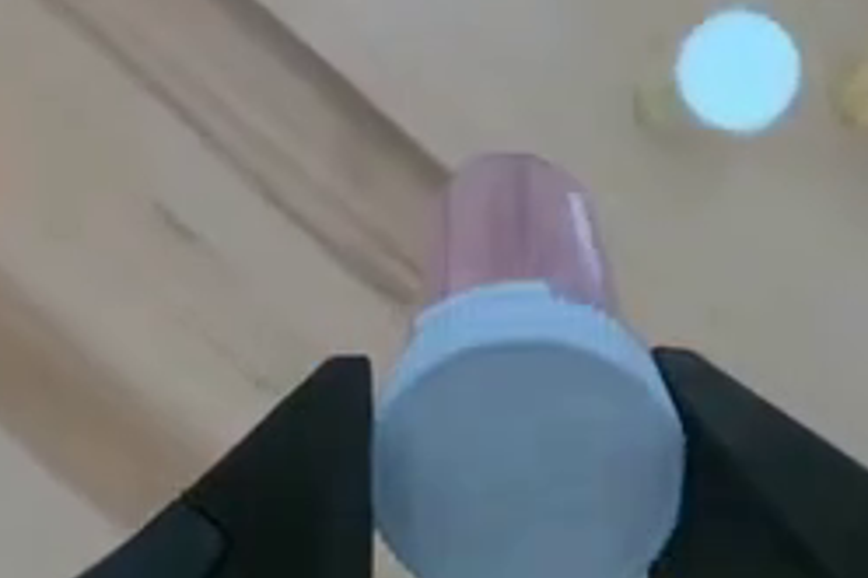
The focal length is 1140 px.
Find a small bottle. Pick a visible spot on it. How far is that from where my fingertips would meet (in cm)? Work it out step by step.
Where the fingertips would meet: pixel (495, 409), depth ≈ 10.9 cm
Small bottle: pixel (526, 418), depth ≈ 8.9 cm
Forward = object depth - fingertip depth = 8.9 - 10.9 = -2.0 cm
Right of the fingertips ≈ 0.1 cm
Down from the fingertips ≈ -0.3 cm
Distance = √(forward² + right² + down²) = √((-2.0)² + 0.1² + (-0.3)²) = 2.0 cm
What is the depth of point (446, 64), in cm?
31.2
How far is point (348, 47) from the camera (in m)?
0.313
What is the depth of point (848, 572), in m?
0.065
